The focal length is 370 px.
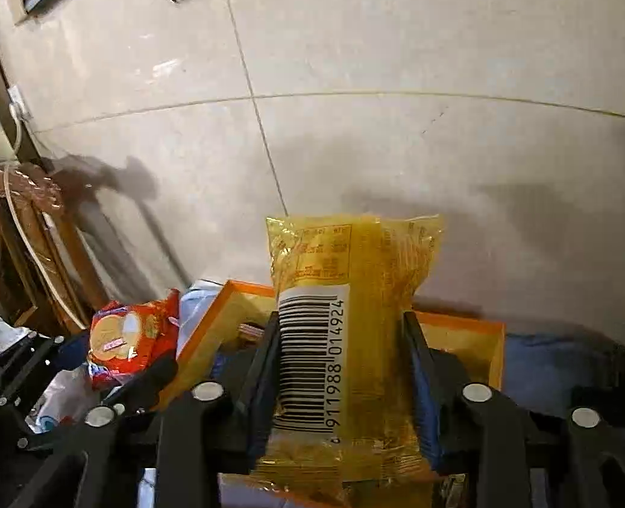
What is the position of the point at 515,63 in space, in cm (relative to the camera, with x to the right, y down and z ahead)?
(14.9, -14.0, 21.9)

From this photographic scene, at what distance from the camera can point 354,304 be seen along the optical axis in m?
0.111

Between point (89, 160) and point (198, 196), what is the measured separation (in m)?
0.284

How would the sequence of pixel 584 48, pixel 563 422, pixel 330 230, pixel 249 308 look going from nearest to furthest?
pixel 563 422 → pixel 330 230 → pixel 584 48 → pixel 249 308

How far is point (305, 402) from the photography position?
102 millimetres

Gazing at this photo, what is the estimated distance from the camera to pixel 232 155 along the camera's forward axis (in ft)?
1.364

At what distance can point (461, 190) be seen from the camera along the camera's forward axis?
31.8 cm

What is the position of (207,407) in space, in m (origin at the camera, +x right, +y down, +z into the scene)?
(-0.023, 0.033, 0.074)

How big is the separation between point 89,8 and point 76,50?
0.277 ft

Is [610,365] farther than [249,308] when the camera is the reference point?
No

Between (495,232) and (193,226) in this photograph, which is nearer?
(495,232)

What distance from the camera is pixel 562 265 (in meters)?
0.318

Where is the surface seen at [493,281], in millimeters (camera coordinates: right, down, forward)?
(197, 33, 374)

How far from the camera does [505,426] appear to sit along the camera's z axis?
0.207 feet

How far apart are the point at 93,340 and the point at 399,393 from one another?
19.6 centimetres

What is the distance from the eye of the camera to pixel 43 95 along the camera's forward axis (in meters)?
0.524

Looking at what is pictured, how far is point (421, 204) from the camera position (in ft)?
1.145

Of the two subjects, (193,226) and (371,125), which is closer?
(371,125)

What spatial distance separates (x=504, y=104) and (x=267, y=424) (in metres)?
0.277

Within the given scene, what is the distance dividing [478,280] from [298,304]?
328mm

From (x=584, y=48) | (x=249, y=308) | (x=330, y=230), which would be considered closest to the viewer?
(x=330, y=230)

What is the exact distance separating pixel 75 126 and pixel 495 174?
64.9cm

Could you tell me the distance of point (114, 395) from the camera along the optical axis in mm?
172
